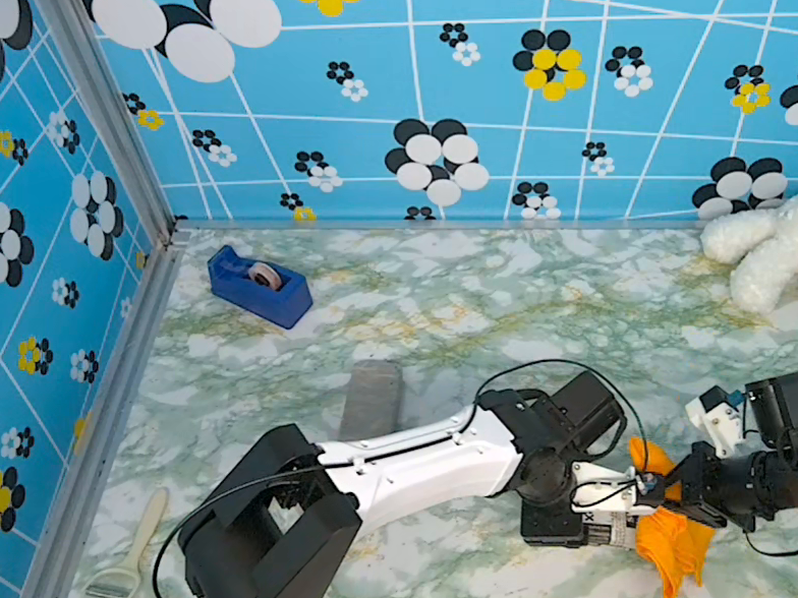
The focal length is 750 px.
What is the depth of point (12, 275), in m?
0.890
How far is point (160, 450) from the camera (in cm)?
97.7
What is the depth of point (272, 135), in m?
1.144
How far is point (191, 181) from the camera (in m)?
1.209
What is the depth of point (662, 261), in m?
1.183
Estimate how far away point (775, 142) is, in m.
1.150
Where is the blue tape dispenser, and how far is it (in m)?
(281, 298), 1.066 m
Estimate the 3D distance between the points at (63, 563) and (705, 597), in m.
0.761
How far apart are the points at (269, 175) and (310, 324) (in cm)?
26.9
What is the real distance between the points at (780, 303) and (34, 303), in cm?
101.1
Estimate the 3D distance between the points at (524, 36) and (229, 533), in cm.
76.1
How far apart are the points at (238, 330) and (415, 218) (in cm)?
35.4
